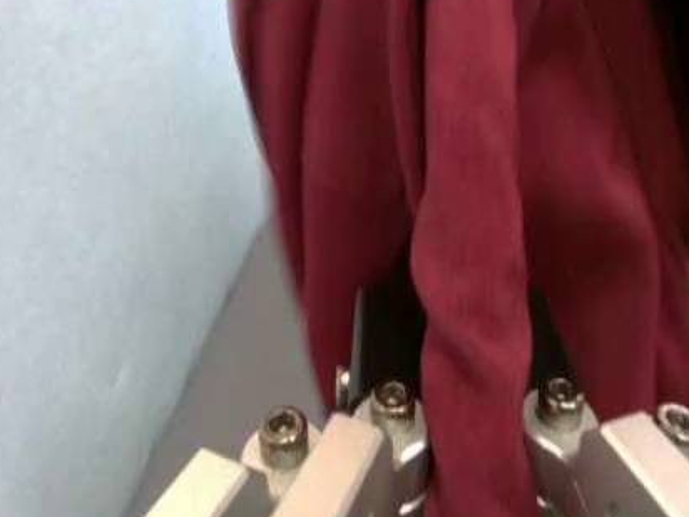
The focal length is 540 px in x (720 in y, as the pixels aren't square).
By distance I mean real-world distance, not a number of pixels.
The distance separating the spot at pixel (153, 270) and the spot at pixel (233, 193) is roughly 5.9 inches.
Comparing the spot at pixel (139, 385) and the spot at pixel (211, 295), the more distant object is the spot at pixel (211, 295).
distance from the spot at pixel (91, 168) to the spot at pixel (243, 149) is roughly 9.0 inches
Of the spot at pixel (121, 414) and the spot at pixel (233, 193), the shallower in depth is the spot at pixel (121, 414).
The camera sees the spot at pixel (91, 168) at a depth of 19.3 inches.
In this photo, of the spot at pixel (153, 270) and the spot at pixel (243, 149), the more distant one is the spot at pixel (243, 149).
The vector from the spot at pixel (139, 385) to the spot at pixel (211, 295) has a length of 4.9 inches.
